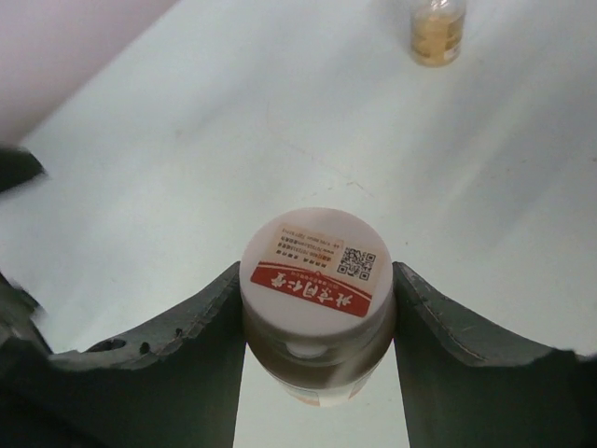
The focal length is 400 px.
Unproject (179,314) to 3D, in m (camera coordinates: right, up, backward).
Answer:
(-0.028, -0.021, -0.097)

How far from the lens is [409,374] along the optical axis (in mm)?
114

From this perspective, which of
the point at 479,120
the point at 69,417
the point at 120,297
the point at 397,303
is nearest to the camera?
the point at 69,417

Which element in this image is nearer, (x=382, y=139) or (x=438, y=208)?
(x=438, y=208)

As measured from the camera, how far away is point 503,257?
0.320m

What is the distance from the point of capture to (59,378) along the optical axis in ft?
0.150

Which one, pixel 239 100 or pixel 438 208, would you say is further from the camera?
pixel 239 100

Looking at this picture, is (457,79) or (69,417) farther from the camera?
(457,79)

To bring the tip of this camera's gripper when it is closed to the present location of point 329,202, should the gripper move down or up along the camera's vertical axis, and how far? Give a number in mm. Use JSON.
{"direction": "up", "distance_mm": 38}

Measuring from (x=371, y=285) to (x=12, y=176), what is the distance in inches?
6.37

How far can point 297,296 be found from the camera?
9.6cm

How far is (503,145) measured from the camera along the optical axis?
357 mm

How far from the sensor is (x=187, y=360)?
0.259 ft

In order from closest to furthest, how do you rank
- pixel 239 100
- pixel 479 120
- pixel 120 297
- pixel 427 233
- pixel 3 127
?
1. pixel 427 233
2. pixel 479 120
3. pixel 120 297
4. pixel 239 100
5. pixel 3 127

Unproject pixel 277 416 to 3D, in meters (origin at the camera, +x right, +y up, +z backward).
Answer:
(-0.016, -0.153, -0.319)

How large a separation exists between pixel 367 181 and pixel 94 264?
0.944 ft

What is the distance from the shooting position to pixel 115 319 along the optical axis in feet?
1.277

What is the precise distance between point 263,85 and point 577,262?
35.4cm

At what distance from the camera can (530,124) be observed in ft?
1.172

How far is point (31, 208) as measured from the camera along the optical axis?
471 mm

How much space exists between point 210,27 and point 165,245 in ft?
0.952

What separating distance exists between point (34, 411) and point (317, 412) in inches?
11.85

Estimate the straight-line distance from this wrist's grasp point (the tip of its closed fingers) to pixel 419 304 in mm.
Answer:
51

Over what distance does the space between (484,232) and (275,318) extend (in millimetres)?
289

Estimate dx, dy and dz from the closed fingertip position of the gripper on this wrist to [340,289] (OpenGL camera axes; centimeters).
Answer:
(0.1, 0.2, 5.5)

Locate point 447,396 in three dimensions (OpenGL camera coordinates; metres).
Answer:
(0.030, -0.035, -0.079)

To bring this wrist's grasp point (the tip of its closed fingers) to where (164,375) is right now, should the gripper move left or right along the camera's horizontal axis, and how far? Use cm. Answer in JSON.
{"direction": "left", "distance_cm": 3.1}
